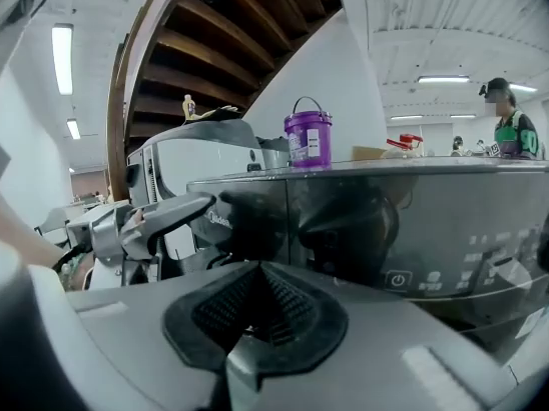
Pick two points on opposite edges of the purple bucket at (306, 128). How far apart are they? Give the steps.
Physical size ≈ 13.9 cm
Edge pixels: (286, 132), (329, 132)
Size in pixels = 329 - 286 = 43 px
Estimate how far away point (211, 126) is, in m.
0.51
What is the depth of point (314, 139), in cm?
43.9
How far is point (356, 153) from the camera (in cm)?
100.6
